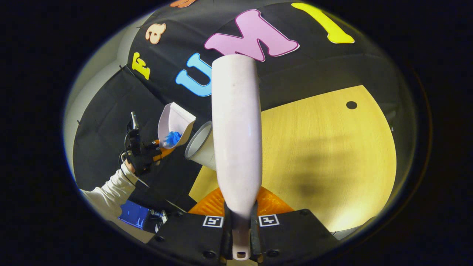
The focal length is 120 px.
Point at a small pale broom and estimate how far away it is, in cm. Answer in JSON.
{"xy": [237, 133], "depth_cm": 8.5}
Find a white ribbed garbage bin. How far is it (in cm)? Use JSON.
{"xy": [201, 147], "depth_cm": 47.2}
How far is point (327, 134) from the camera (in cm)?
35.8
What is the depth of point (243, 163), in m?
0.086
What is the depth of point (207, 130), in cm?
58.7
